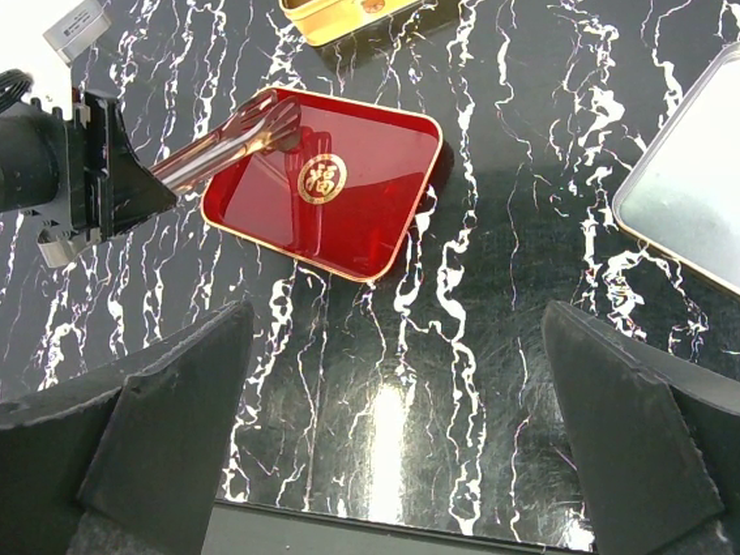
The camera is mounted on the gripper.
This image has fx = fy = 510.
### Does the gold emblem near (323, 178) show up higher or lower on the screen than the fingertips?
higher

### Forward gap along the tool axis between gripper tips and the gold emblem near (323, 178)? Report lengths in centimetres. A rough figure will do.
31

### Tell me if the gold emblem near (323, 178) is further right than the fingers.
no

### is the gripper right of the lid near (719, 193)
no

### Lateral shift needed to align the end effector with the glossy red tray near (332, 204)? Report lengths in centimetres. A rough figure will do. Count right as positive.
-7

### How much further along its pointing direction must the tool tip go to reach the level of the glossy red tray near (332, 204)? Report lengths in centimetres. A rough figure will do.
28

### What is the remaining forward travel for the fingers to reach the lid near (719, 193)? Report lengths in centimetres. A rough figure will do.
20

